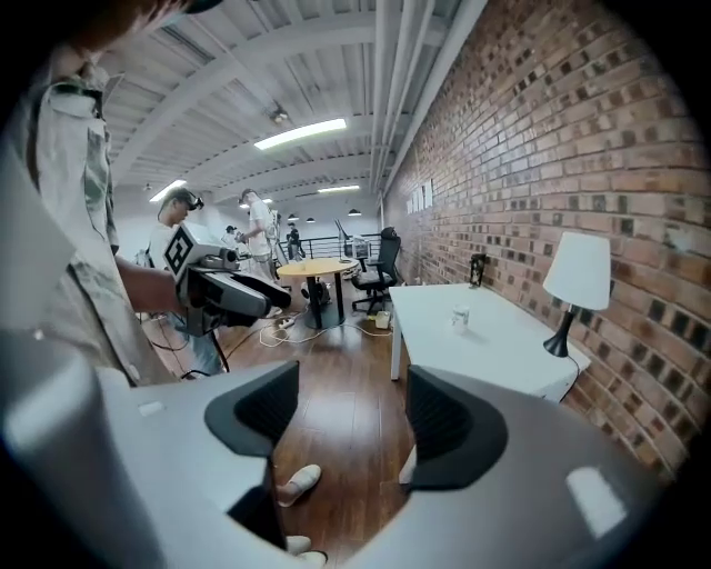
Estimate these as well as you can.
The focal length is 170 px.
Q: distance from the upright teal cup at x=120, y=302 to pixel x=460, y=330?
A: I don't see the upright teal cup anywhere in the frame.
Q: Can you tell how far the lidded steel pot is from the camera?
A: I don't see the lidded steel pot anywhere in the frame.
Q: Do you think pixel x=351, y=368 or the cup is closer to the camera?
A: the cup
